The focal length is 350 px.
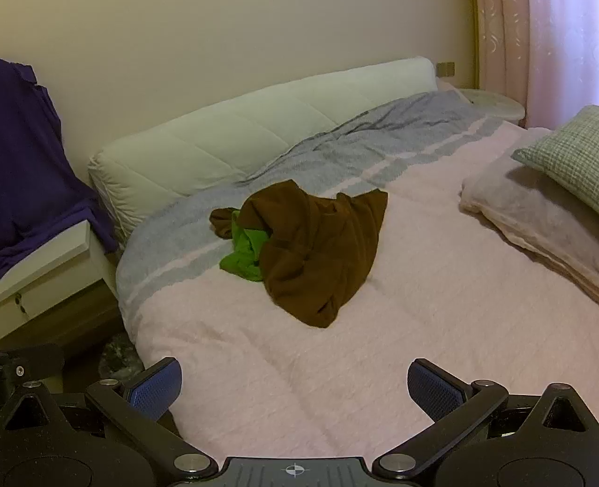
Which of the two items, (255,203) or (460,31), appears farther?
(460,31)

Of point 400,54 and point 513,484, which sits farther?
point 400,54

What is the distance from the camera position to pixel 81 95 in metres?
0.896

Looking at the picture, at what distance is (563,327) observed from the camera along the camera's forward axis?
0.532m

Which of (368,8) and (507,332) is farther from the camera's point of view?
(368,8)

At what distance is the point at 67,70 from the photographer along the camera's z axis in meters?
0.828

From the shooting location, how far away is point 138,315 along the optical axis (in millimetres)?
714

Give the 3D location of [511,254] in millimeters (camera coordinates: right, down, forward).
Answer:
(494, 14, 701)

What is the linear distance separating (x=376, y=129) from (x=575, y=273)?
85.5cm

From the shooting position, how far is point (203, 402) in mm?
510

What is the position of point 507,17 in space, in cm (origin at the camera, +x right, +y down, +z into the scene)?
(113.4, -128.6, 136.0)

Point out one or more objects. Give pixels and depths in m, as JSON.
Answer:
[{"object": "crumpled brown garment", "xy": [318, 248], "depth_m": 0.720}]

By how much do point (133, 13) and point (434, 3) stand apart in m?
1.464

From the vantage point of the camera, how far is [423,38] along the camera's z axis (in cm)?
150.2

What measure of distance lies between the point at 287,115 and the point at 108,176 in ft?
2.086

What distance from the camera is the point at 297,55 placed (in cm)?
123.7

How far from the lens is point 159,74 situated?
1.009 m

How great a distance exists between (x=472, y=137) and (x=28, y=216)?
1.562 m
